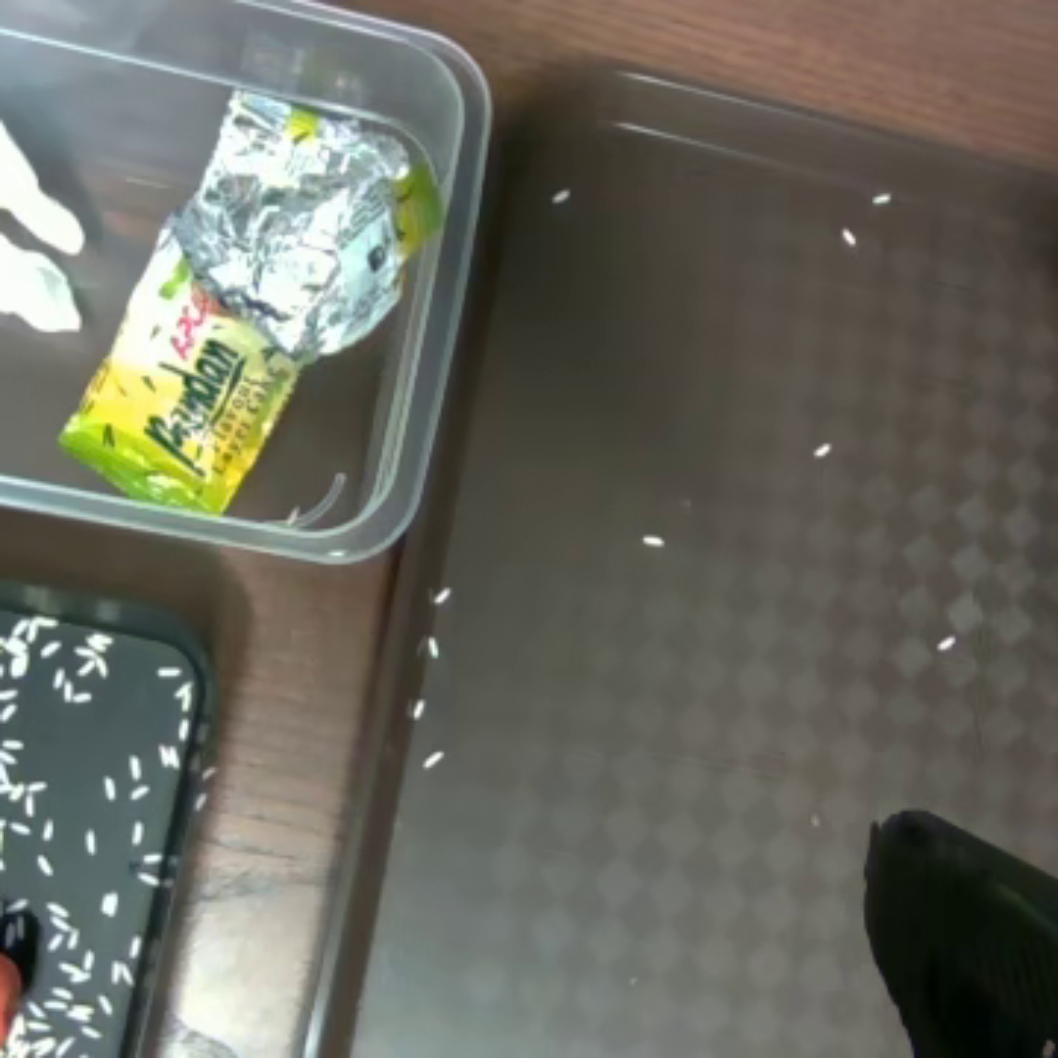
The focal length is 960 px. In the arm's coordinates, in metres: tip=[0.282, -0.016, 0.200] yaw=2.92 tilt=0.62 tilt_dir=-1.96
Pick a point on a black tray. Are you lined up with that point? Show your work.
Black tray: pixel (797, 589)
Spot straight below the gripper: (333, 740)
Gap right in the image ≈ 0.153 m
Gap up in the image ≈ 0.051 m
Image right, in the arm's axes = (cos(yaw), sin(yaw)) = (cos(2.92), sin(2.92)) = (-0.976, 0.220)
Image up, in the arm's axes = (-sin(yaw), cos(yaw)) = (-0.220, -0.976)
Move = gap right * image right + gap up * image up = 0.153 * (-0.976, 0.220) + 0.051 * (-0.220, -0.976) = (-0.161, -0.016) m
Goal = tip + move = (0.282, -0.016) + (-0.161, -0.016) = (0.121, -0.032) m
Distance to move = sqrt((-0.161)^2 + (-0.016)^2) = 0.162 m
Lined up (within 0.02 m)? 0.162 >= 0.02, so no
